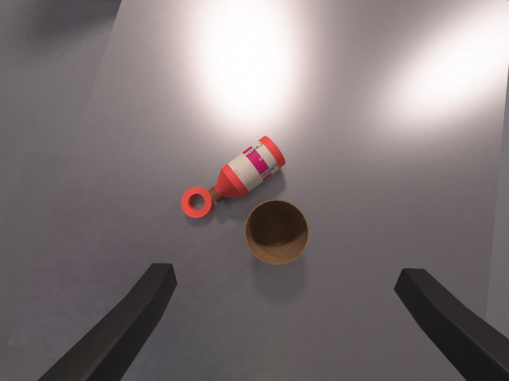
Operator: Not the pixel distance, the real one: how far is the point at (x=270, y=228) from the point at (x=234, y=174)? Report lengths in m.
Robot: 0.125 meters
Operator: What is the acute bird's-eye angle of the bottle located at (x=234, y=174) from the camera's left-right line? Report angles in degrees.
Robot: 38 degrees
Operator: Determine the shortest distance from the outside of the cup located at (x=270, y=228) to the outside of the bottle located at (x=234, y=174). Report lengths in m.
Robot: 0.035 meters
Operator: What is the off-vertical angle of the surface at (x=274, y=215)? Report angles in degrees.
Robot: 90 degrees
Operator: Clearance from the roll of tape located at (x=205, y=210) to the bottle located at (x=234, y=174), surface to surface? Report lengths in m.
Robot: 0.005 meters
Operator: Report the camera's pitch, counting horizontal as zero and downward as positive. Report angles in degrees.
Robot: 83 degrees
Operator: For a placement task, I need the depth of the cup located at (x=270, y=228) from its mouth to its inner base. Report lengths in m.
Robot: 0.075 meters
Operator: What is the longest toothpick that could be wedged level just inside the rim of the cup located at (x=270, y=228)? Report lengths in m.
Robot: 0.092 meters
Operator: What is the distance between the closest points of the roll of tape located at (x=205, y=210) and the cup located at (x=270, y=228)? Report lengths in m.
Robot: 0.081 meters
